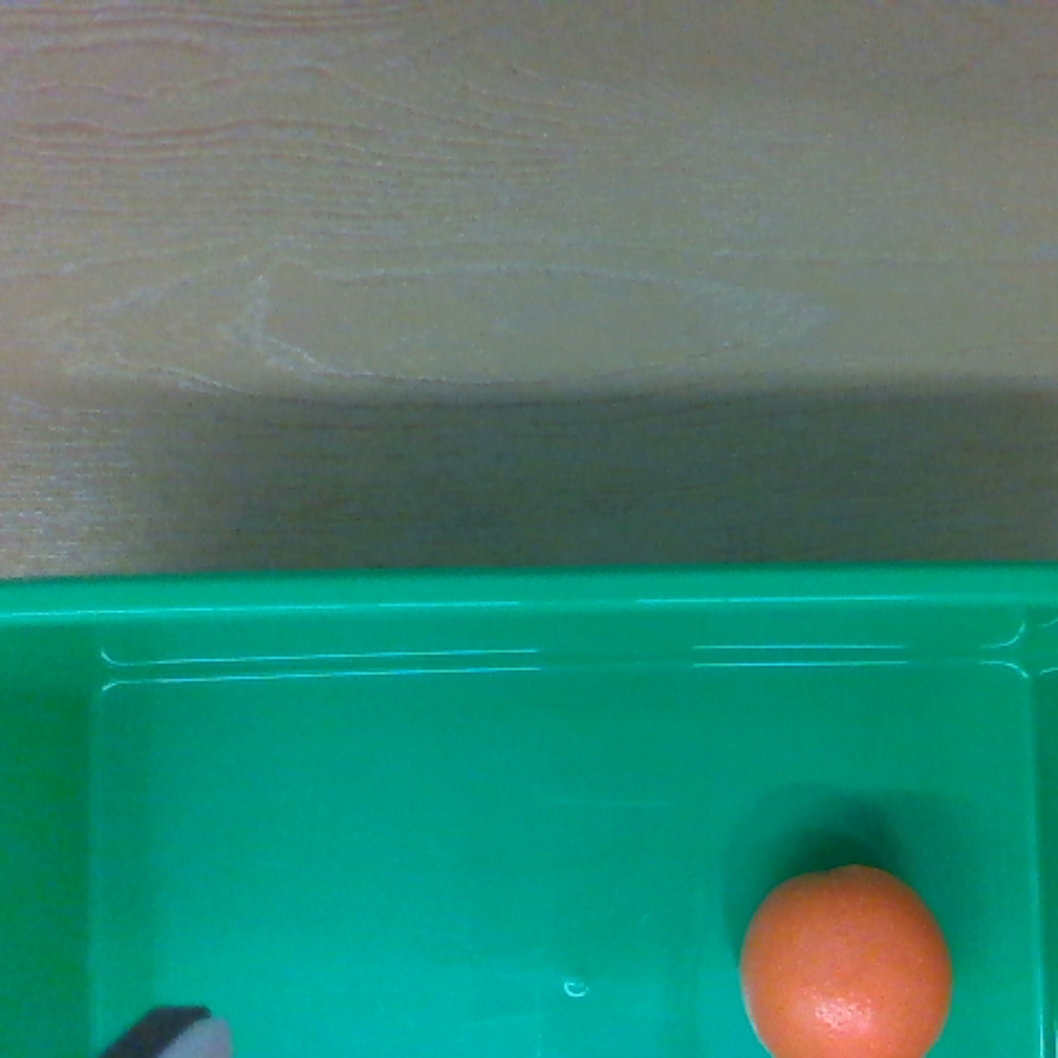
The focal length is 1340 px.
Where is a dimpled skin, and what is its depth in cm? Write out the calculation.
Location: (847, 964)
Edges: (741, 962), (948, 962)
Size in pixels = 948 - 741 = 207 px
Actual size ≈ 6.9 cm
Depth = focal length × actual size / size in pixels = 1340 × 6.9 / 207 = 44.7 cm
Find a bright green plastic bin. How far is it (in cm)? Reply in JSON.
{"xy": [627, 600], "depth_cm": 37.3}
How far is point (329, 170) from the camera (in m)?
0.505
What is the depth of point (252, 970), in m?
0.488
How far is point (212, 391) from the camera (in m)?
0.500
